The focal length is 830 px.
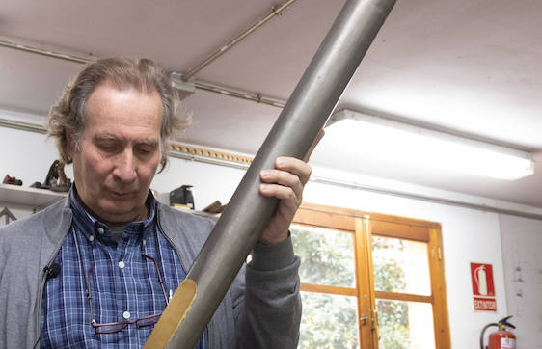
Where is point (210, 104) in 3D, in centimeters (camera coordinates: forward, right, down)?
(521, -38, -43)

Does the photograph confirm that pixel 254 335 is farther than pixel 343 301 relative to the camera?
No

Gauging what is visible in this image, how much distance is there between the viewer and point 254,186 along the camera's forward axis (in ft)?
4.20

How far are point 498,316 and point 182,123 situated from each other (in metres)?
5.60

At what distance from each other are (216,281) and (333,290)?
4.98 metres

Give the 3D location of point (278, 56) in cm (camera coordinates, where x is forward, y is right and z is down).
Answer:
(463, 4, -64)

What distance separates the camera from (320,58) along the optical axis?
1377mm

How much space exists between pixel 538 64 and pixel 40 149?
3002 millimetres

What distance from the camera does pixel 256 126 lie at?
18.4 ft

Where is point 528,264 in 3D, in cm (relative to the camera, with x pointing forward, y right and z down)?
(732, 226, 80)

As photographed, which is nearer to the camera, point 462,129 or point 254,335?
point 254,335

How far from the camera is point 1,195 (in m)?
4.70

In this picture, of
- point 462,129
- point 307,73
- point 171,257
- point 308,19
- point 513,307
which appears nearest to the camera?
point 307,73

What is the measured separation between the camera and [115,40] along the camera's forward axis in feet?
14.5

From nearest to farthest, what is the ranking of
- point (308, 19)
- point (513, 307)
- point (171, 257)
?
point (171, 257) < point (308, 19) < point (513, 307)

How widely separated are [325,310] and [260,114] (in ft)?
5.26

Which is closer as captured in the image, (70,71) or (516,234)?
(70,71)

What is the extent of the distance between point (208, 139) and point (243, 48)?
1.39 metres

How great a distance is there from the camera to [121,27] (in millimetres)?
4309

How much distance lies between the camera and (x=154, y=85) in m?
1.74

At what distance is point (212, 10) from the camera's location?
414cm

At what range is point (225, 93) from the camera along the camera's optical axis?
5.02 m

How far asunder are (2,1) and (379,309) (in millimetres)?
3689
